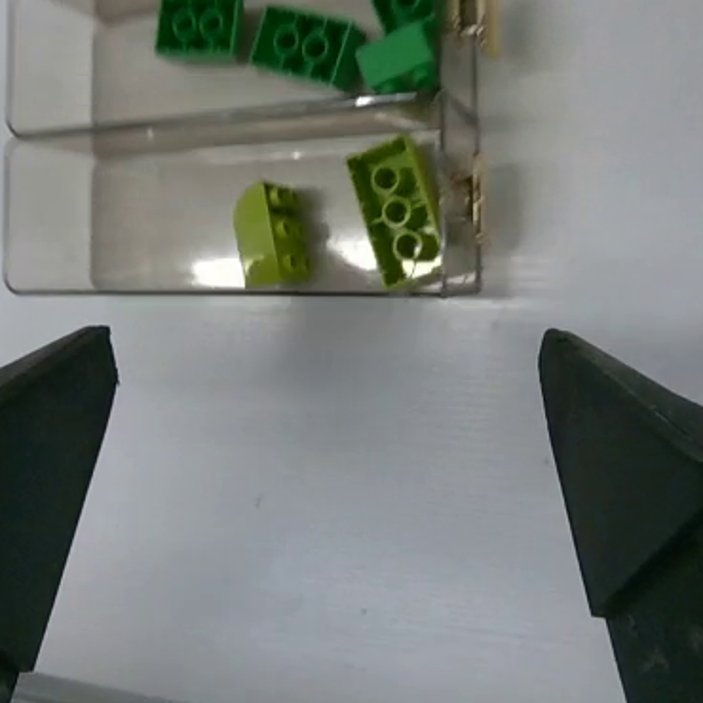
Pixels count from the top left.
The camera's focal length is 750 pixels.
Distance between end-effector fingertips and the green lego located at column 301, row 44? No need to be exact. Say it as you would aloud. nine inches
The green brick located at column 388, row 173, left of the hand or right of it? right
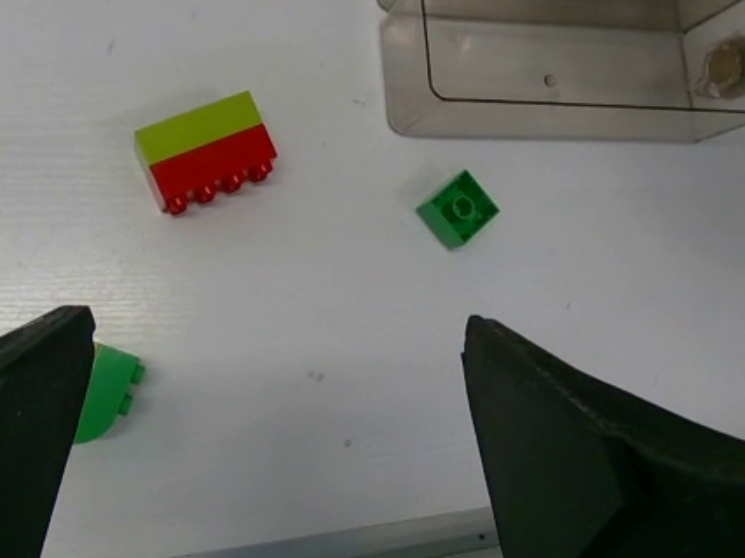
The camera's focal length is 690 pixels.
Distance between end-effector fingertips and the green brick located at column 463, row 208? No need to be exact. Say it as you would aloud. ten inches
The yellow-green brick located at column 234, row 114, left of the hand or right of it? left
